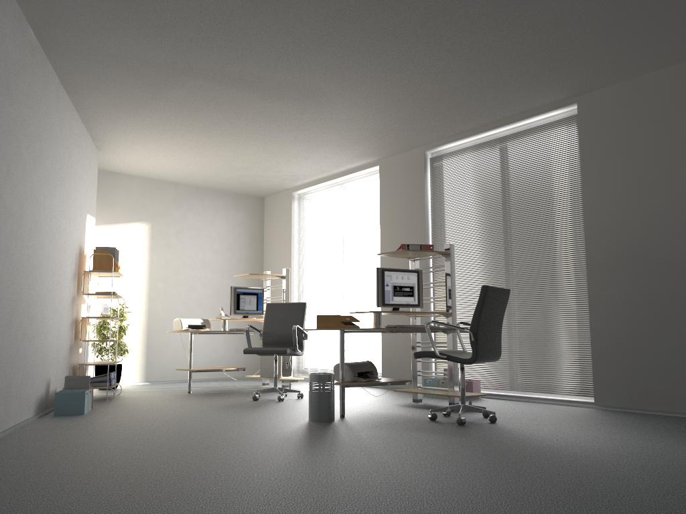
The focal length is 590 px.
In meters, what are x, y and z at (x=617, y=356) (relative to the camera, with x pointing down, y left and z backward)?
(0.89, -2.46, -5.33)

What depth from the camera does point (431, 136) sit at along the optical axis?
23.0 ft

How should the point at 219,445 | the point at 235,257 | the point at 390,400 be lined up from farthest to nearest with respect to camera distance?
the point at 235,257, the point at 390,400, the point at 219,445

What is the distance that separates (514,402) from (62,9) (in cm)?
520

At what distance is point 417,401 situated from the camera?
5.97 meters

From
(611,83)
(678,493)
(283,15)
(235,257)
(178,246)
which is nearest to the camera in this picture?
(678,493)

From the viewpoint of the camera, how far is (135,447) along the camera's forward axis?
3629 millimetres

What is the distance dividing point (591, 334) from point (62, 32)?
5.18 m

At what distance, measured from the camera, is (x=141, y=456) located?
3.37 m

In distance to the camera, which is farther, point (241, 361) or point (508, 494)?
point (241, 361)

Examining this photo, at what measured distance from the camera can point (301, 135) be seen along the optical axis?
6.94 m

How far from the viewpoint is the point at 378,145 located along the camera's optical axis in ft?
24.0

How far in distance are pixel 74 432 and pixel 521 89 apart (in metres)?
4.81

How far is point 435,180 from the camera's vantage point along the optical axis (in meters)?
7.25

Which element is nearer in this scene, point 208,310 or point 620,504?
point 620,504

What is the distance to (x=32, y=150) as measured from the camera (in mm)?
4622

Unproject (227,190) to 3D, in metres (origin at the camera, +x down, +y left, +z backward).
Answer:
(-1.07, 1.86, -9.54)

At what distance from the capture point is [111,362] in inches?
261

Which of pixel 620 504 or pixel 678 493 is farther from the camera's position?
pixel 678 493

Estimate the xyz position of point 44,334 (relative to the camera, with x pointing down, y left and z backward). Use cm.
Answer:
(67, 258, -513)

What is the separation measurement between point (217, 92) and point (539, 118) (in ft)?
10.9

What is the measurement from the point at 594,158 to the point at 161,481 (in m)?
4.76

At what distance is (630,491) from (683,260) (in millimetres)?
3061
